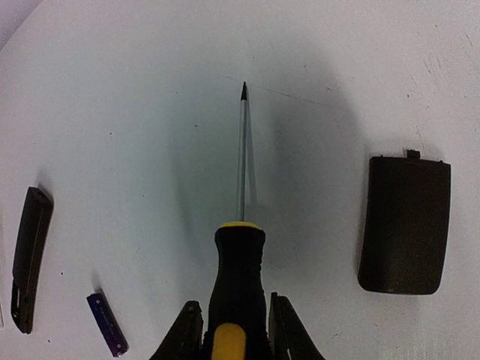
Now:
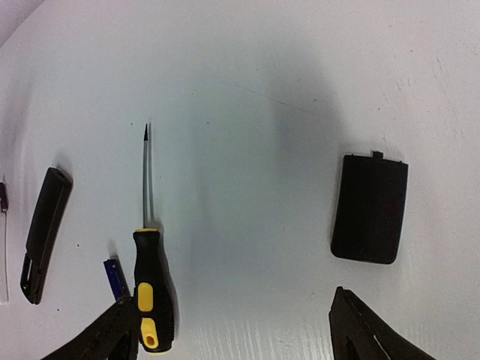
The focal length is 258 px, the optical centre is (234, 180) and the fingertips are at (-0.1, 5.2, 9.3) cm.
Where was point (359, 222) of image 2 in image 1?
[394, 244]
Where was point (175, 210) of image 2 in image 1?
[158, 237]
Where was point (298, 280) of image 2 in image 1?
[317, 320]
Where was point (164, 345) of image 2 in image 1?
out of view
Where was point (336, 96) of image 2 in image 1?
[353, 83]
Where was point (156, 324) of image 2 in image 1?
out of view
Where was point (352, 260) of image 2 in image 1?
[385, 293]
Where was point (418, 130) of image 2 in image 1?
[456, 120]
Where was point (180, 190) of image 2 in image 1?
[165, 212]
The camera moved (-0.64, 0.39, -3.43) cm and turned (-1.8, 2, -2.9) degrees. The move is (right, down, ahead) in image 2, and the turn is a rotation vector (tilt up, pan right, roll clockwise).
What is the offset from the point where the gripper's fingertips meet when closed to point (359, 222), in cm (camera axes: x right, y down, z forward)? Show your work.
Same point in image 1: (394, 244)
Lens distortion: too large to triangulate
Depth ≈ 12.6 cm
Right of the camera ≈ 6.7 cm
Down from the camera ≈ 2.3 cm
From the fingertips = (right, down, depth) − fingertips = (6.7, 2.3, 12.6) − (-0.1, 5.2, 9.3) = (6.8, -2.9, 3.3) cm
Would the fingertips close on that exact spot? no
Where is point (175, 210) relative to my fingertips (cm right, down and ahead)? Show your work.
Same point in image 1: (158, 237)
Lens distortion: small
Corrected for the turn = (158, 237) rotated by (1.8, -2, 2.9) degrees = (146, 225)
Disparity in x = 146 − 175 = -29 px
Pixels from centre = 146 − 234 = -88 px
Depth = (focal length × move right − pixels from centre × move ahead) / disparity = (258 × (-0.64) − (-88) × (-3.43)) / (-29) = (-165.12 − 301.84) / (-29) = -466.96 / (-29) = 16.1 cm
Right of the camera = (x − centre x) × depth / focal length = (175 − 234) × 16.1 / 258 = -3.7 cm
Down from the camera = (y − centre y) × depth / focal length = (210 − 180) × 16.1 / 258 = 1.9 cm
From the fingertips = (right, down, depth) − fingertips = (-3.7, 1.9, 16.1) − (-0.1, 5.2, 9.3) = (-3.6, -3.3, 6.8) cm
Would the fingertips close on that exact spot? no
